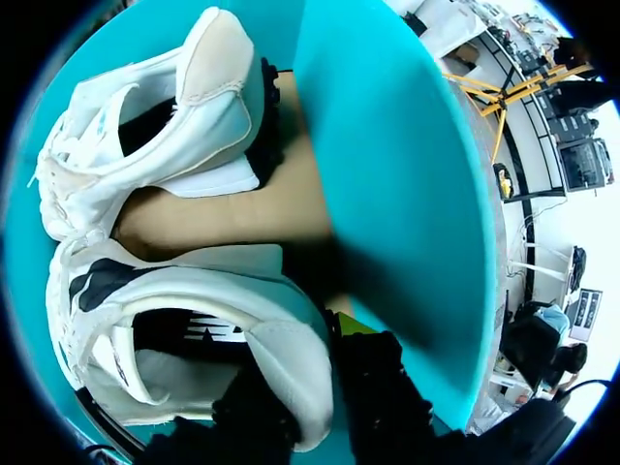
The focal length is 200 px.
- point-to-point distance the box wall at pixel (397,174)–the spot at (186,238): 15.9 cm.
- the box wall at pixel (397,174) distance from lens: 7.2 cm.
- the spot at (419,179) camera distance: 6.1 cm.
